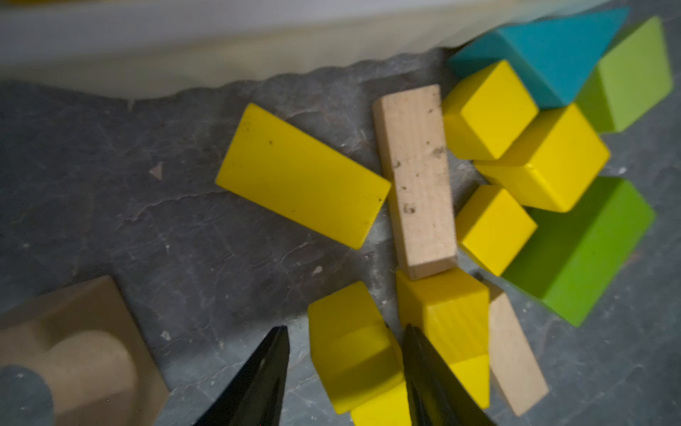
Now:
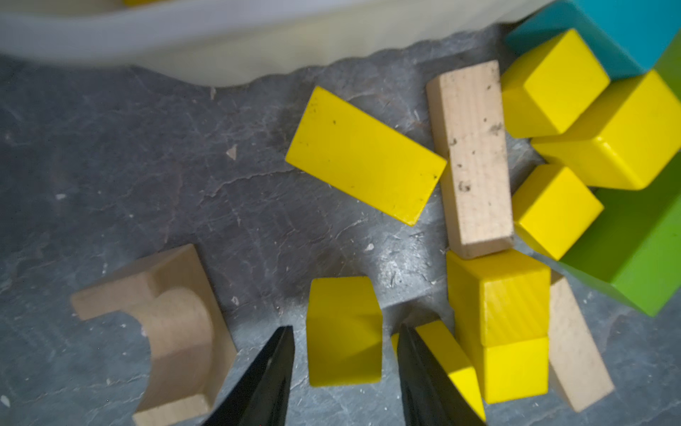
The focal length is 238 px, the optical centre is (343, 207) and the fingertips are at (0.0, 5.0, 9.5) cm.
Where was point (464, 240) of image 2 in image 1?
[410, 261]
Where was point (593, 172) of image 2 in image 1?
[526, 194]
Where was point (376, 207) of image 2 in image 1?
[319, 231]
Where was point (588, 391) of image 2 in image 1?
[527, 395]
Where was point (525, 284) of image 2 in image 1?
[465, 306]
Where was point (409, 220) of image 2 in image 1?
[354, 244]
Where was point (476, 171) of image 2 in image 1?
[420, 193]
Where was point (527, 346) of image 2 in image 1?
[469, 364]
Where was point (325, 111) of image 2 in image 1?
[260, 130]
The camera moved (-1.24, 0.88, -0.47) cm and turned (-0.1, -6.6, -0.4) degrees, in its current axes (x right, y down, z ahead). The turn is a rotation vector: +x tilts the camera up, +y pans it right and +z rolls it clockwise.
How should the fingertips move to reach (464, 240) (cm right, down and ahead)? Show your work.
Same point in image 1: (410, 261)
Lens distortion: small
Without the rotation = (410, 261) rotated by (0.1, 6.6, 0.4) degrees = (440, 263)
Shift in x = 440 - 464 = -24 px
Pixels from centre = 440 - 343 = 97 px
Depth = (focal length * move right - pixels from centre * move ahead) / shift = (238 * (-1.24) - 97 * (-0.47)) / (-24) = (-295.12 - (-45.59)) / (-24) = -249.53 / (-24) = 10.4 cm
Right of the camera = (x - centre x) * depth / focal length = (464 - 343) * 10.4 / 238 = 5.3 cm
Down from the camera = (y - centre y) * depth / focal length = (240 - 207) * 10.4 / 238 = 1.4 cm
Offset = (right, down, depth) - fingertips = (5.3, 1.4, 10.4) - (0.0, 5.0, 9.5) = (5.3, -3.6, 0.9) cm
Between the fingers? no
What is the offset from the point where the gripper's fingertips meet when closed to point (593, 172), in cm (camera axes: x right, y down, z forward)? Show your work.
Same point in image 1: (526, 194)
Lens distortion: small
Without the rotation = (526, 194) rotated by (0.1, 6.6, 0.4) degrees = (574, 194)
Shift in y = 194 - 172 = 22 px
Pixels from centre = 194 - 207 = -13 px
Depth = (focal length * move down - pixels from centre * move ahead) / shift = (238 * 0.88 - (-13) * (-0.47)) / 22 = (209.44 - 6.11) / 22 = 203.33 / 22 = 9.2 cm
Right of the camera = (x - centre x) * depth / focal length = (593 - 343) * 9.2 / 238 = 9.7 cm
Down from the camera = (y - centre y) * depth / focal length = (172 - 207) * 9.2 / 238 = -1.4 cm
Offset = (right, down, depth) - fingertips = (9.7, -1.4, 9.2) - (0.0, 5.0, 9.5) = (9.7, -6.4, -0.3) cm
Between the fingers? no
